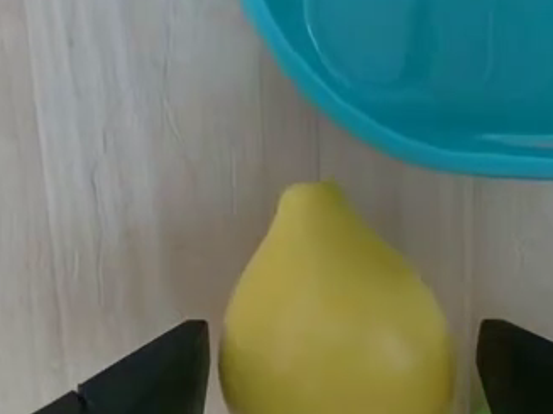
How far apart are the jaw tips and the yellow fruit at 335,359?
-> 1.3 centimeters
